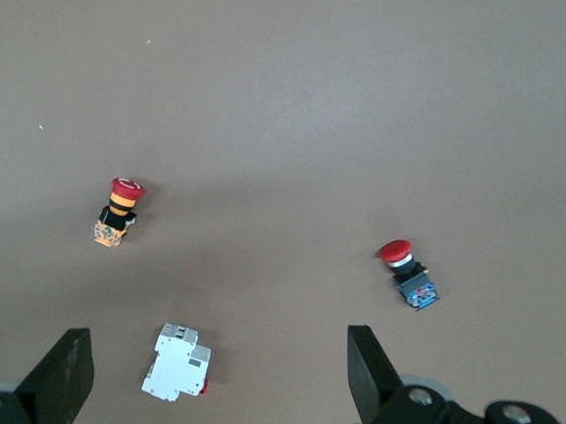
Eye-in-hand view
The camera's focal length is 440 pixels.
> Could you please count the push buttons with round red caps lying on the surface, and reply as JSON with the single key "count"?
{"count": 2}
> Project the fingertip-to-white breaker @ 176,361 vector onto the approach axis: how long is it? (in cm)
Around 33 cm.
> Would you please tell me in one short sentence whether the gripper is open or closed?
The gripper is open.
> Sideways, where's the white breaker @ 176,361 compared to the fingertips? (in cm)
Left: 7 cm.
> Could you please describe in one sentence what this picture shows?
Two red-capped push buttons and a white circuit-breaker-like module lie on a plain grey surface, with the black fingers of a gripper visible at the bottom corners.
